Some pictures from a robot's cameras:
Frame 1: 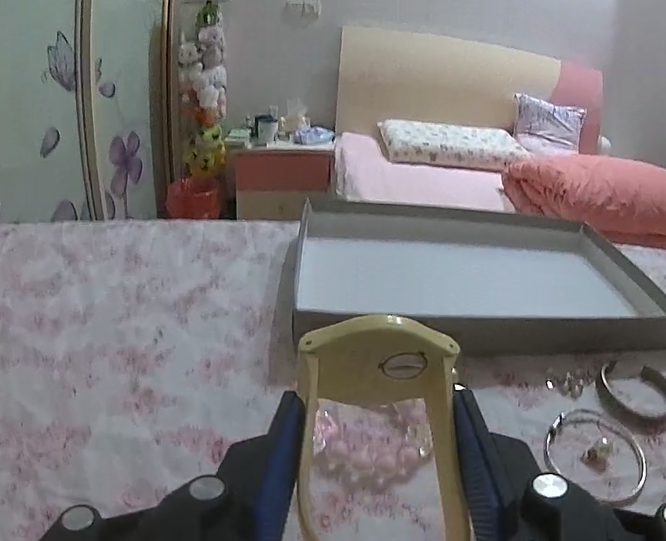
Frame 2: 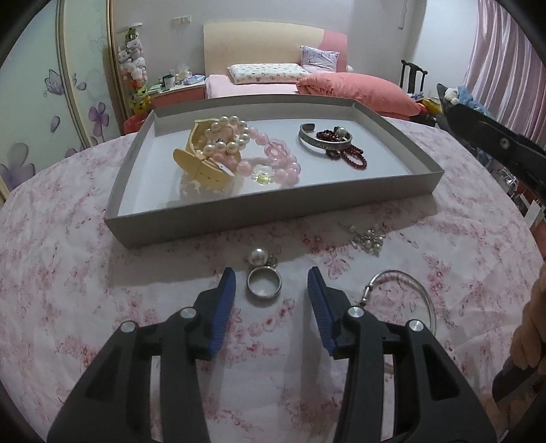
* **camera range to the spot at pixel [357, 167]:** 21 centimetres
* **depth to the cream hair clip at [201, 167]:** 15 centimetres
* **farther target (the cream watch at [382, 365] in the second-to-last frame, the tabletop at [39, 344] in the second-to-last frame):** the tabletop
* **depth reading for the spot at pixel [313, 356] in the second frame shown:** 10 centimetres
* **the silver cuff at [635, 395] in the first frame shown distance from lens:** 26 centimetres
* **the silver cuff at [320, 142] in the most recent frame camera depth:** 22 centimetres
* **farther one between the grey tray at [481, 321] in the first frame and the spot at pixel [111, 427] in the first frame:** the grey tray at [481, 321] in the first frame
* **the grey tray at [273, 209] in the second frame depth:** 14 centimetres
